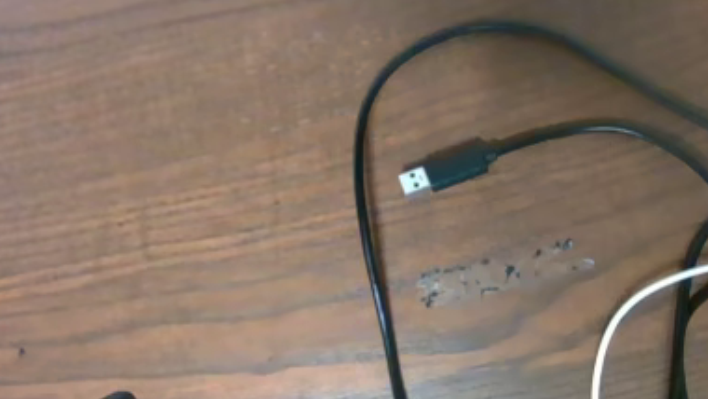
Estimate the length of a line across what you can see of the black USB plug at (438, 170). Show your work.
Physical size ≈ 4.6 cm
Endpoints: (401, 185), (493, 151)
Size in pixels = √((493 − 401)² + (185 − 151)²) = 98 px
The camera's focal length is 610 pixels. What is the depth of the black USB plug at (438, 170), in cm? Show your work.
Depth = focal length × physical size ÷ size in pixels = 610 × 4.6 ÷ 98 = 28.6 cm
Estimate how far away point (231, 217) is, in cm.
29.3
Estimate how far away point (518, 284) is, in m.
0.279
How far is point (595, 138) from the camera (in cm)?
27.9
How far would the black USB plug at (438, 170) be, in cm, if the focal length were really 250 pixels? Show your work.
Depth = focal length × physical size ÷ size in pixels = 250 × 4.6 ÷ 98 = 11.7 cm
